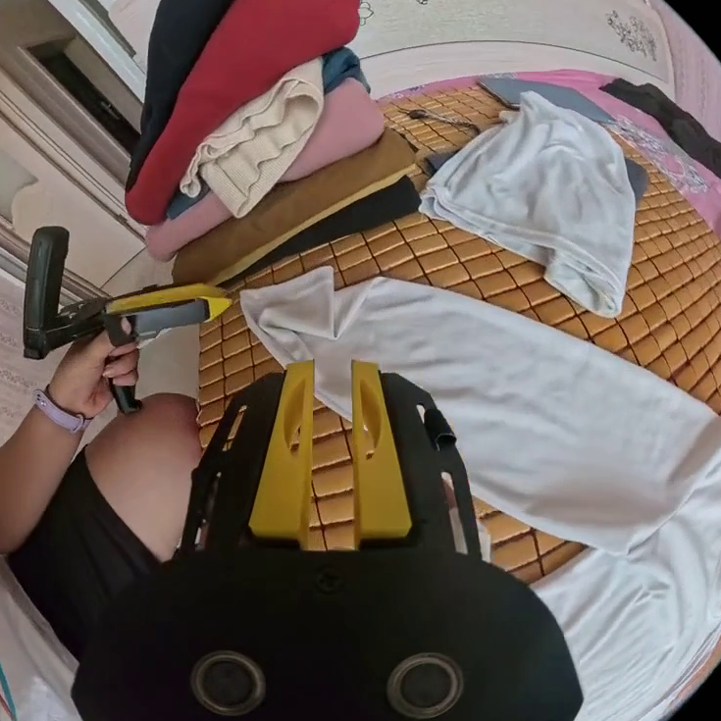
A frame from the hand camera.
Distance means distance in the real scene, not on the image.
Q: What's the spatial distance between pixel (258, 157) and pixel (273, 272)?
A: About 0.134 metres
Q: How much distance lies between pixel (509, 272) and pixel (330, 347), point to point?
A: About 0.184 metres
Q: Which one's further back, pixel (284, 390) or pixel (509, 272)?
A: Pixel (509, 272)
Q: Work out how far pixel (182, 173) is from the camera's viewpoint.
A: About 0.199 metres
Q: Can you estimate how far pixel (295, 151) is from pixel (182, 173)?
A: About 0.118 metres
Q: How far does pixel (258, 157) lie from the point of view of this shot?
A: About 0.197 metres
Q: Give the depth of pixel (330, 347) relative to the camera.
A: About 0.246 metres
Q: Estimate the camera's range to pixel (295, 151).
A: About 0.197 metres
